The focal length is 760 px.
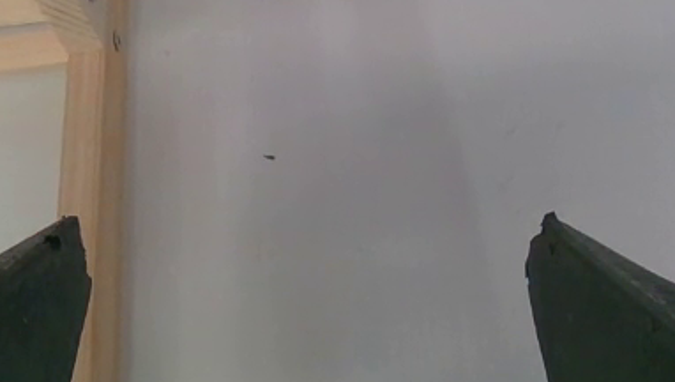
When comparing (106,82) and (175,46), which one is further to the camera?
(175,46)

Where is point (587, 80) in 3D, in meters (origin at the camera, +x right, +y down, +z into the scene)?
(0.082, -0.037, 0.252)

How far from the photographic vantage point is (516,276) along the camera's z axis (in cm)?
22.5

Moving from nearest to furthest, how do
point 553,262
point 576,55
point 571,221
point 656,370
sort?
point 656,370
point 553,262
point 571,221
point 576,55

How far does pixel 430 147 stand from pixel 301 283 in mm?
60

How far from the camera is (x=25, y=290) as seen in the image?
4.47 inches

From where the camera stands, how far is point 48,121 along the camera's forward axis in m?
0.255

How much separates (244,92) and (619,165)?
4.83 inches

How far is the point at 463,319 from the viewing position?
220 millimetres

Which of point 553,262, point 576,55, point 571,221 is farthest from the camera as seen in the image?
point 576,55

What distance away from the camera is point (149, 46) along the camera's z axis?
0.871 ft

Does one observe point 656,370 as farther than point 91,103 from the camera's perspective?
No

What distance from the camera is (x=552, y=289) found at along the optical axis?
0.448 feet

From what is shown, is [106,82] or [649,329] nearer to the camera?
[649,329]

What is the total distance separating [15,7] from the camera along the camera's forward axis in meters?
0.234

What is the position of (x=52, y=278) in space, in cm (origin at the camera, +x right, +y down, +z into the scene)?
(-4.7, 1.4, 12.5)

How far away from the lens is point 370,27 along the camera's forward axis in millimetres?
265

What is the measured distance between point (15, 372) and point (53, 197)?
142 mm

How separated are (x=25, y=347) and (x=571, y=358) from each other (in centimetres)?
8.6

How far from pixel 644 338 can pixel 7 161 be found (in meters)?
0.213

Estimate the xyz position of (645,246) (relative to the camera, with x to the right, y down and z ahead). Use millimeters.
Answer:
(90, 16, 227)

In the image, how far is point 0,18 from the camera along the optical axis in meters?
0.236

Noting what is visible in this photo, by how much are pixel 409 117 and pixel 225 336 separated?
0.297ft
